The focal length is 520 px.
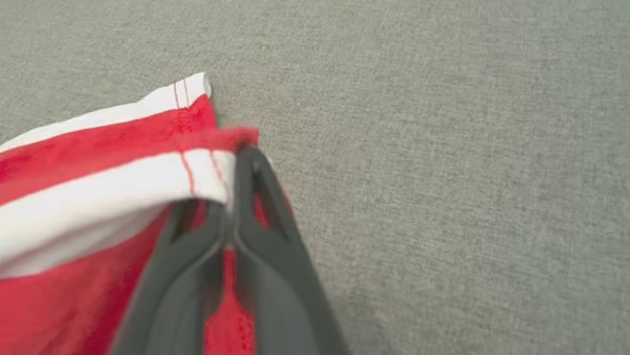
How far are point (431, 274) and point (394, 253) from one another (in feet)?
0.045

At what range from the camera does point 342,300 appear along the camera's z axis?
0.191 m

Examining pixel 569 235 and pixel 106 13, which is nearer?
pixel 569 235

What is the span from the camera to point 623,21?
9.00 inches

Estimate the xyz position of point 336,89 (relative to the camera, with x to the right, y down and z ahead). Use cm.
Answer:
(1.0, -3.9, 23.4)

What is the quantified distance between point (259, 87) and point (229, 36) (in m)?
0.041

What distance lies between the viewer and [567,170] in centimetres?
20.2

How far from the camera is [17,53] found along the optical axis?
290 millimetres

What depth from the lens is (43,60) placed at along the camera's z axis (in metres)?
0.281

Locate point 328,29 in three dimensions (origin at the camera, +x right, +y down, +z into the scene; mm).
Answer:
(7, -72, 252)

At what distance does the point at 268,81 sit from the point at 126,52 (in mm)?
88

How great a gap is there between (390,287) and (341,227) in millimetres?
27

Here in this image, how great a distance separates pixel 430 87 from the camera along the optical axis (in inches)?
8.94

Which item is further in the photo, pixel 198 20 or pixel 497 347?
pixel 198 20

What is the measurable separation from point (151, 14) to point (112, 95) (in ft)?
0.197

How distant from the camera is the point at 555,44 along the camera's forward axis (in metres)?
0.228

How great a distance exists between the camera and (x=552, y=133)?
0.685 feet

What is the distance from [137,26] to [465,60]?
0.172 m

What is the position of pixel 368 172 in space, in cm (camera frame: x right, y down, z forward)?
(2.0, -0.2, 21.1)

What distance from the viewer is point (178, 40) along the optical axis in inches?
10.47
